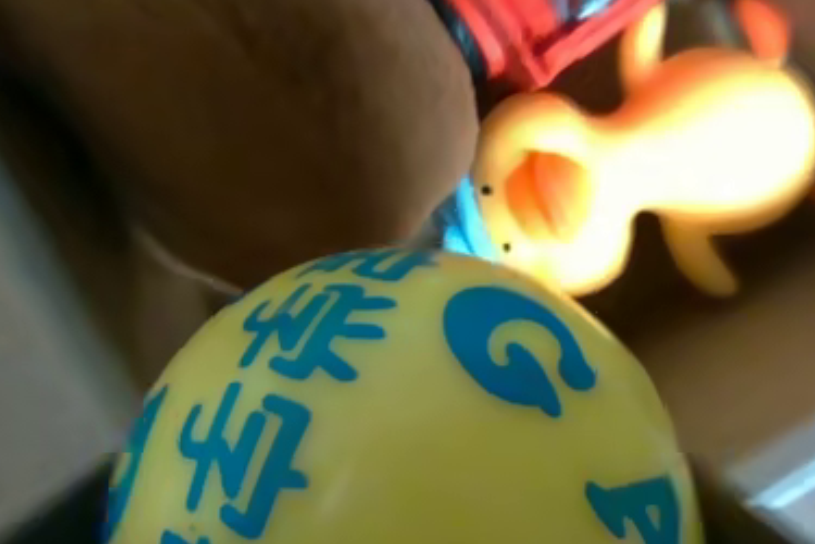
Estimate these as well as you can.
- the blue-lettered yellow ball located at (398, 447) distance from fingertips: 0.04 m
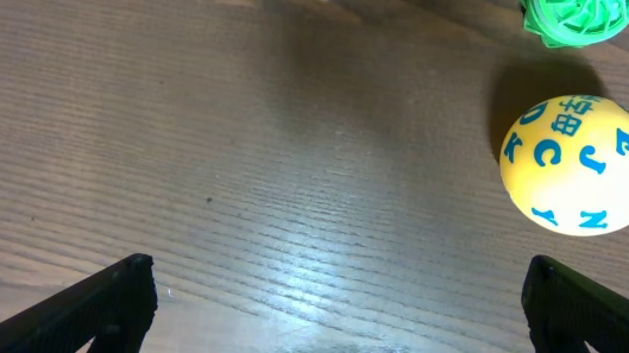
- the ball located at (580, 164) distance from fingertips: 0.12 m
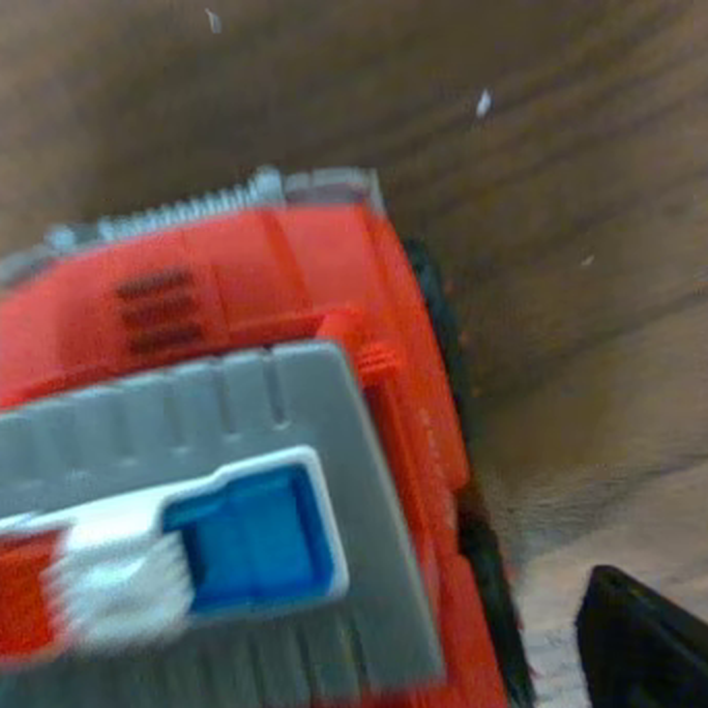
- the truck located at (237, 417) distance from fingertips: 0.05 m
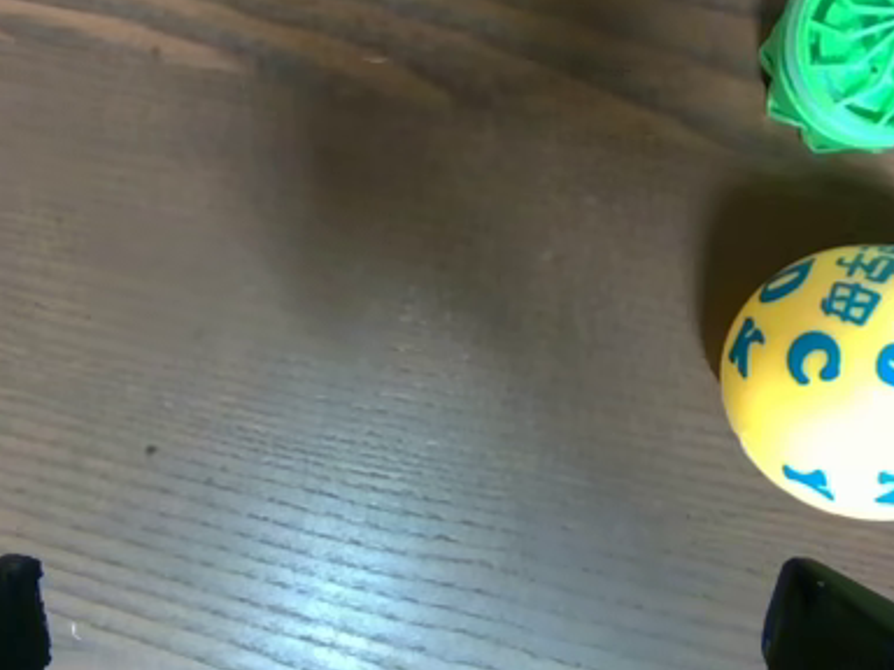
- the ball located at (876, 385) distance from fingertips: 0.12 m
